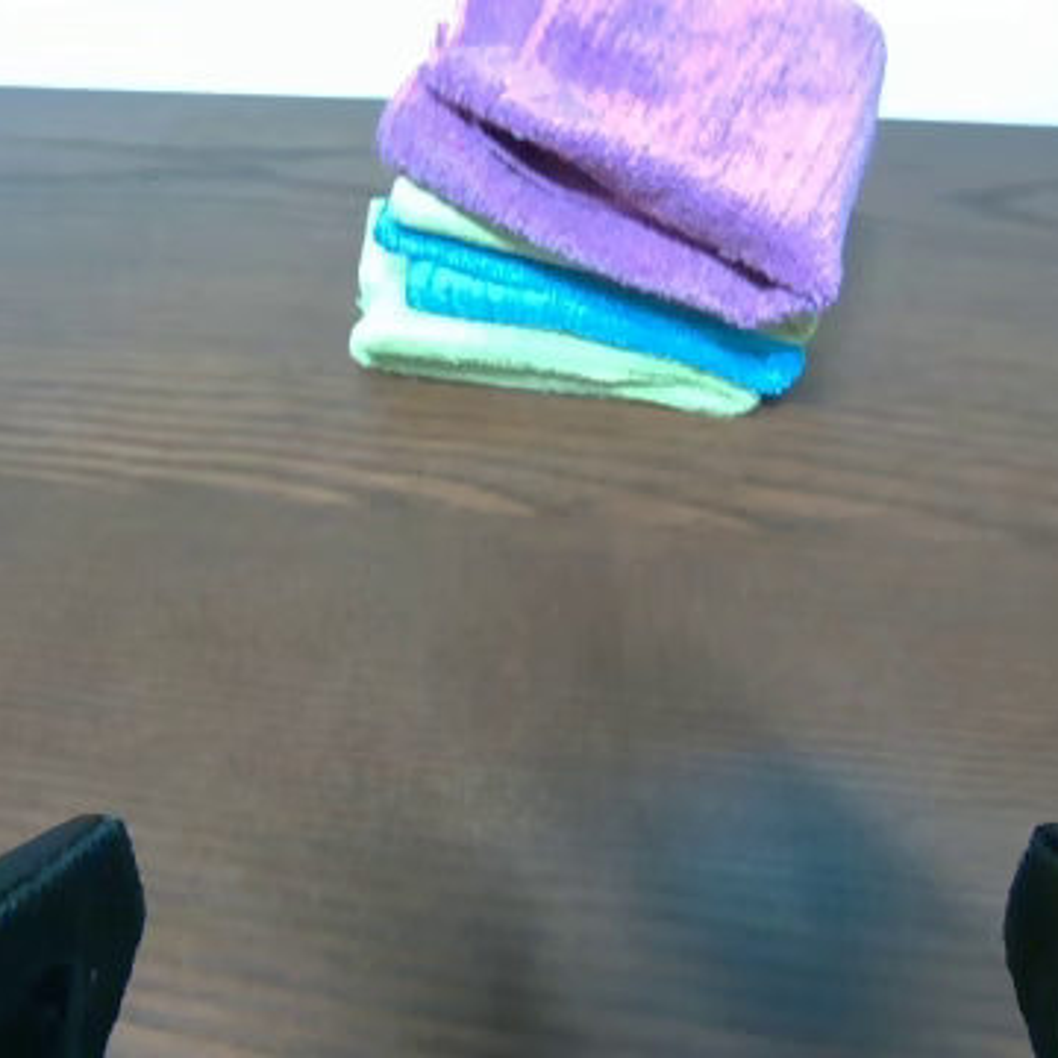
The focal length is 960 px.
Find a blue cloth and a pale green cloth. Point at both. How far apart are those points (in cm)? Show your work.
Blue cloth: pixel (483, 283), depth ≈ 33.7 cm
Pale green cloth: pixel (418, 210), depth ≈ 32.5 cm
Gap in the image plane ≈ 3.0 cm
Depth gap = 33.7 - 32.5 = 1.2 cm
Total distance = √(gap in the image plane² + depth gap²) = √(3.0² + 1.2²) = 3.2 cm
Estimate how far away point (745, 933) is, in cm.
22.4
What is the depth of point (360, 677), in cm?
27.6
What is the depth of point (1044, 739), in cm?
26.1
